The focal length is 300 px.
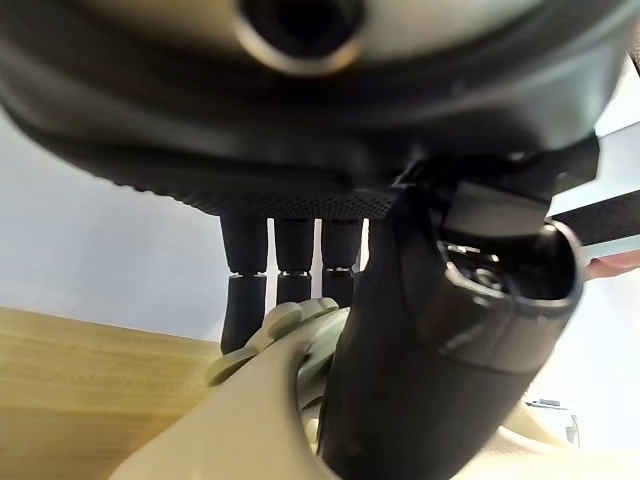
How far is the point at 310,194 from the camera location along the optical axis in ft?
0.232

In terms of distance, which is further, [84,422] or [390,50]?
[84,422]

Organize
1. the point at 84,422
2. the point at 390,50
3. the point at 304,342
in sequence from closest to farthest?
the point at 390,50
the point at 304,342
the point at 84,422

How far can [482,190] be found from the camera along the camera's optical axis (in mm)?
56

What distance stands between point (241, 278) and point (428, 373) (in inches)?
4.33

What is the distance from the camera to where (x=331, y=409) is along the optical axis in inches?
3.22

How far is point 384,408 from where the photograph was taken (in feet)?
0.225

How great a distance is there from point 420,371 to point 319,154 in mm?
47

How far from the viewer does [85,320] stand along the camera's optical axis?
0.202 m

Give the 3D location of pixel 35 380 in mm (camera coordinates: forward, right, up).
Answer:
(174, -173, -74)

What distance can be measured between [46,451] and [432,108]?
11.91 inches

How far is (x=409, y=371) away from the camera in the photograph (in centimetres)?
6.3

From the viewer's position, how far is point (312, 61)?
45 millimetres

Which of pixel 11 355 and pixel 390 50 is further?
pixel 11 355

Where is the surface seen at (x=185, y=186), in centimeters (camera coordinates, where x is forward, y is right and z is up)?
(6.4, -3.1, 1.4)

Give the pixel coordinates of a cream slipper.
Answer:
(250, 421)

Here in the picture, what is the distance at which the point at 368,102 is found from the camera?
49mm
